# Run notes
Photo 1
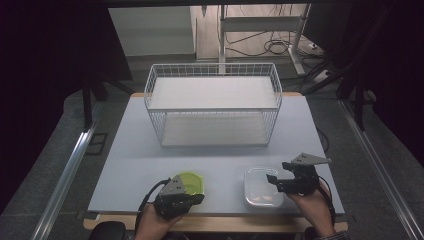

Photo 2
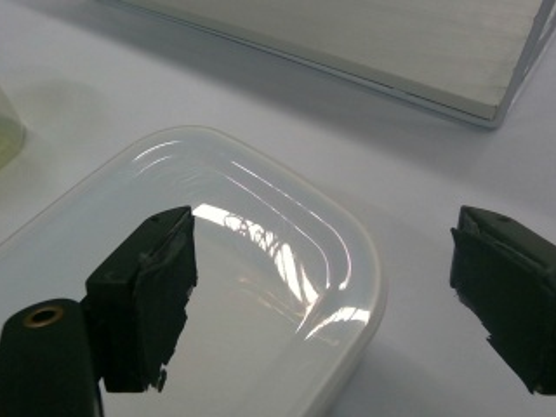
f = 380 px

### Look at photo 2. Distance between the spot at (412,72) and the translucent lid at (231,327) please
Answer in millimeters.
approximately 177 mm

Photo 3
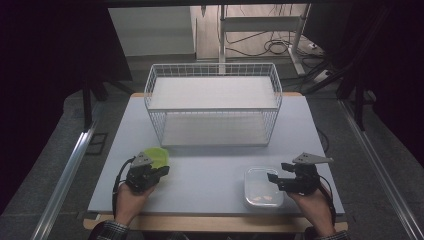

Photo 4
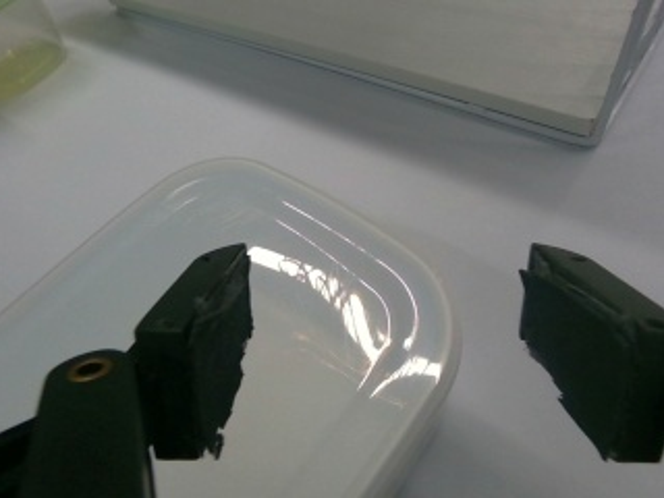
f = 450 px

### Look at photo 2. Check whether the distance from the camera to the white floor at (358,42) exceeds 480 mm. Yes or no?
no

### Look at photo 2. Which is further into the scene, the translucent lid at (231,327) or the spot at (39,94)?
the spot at (39,94)

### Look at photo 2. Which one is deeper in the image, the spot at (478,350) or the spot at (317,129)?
the spot at (317,129)

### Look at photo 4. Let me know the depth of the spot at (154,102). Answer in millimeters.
approximately 303 mm

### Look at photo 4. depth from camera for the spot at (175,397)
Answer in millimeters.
approximately 71 mm

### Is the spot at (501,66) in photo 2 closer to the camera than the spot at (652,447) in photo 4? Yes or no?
no

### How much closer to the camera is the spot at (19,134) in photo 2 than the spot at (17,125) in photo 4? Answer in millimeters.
49 mm

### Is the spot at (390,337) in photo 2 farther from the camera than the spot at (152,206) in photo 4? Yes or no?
no

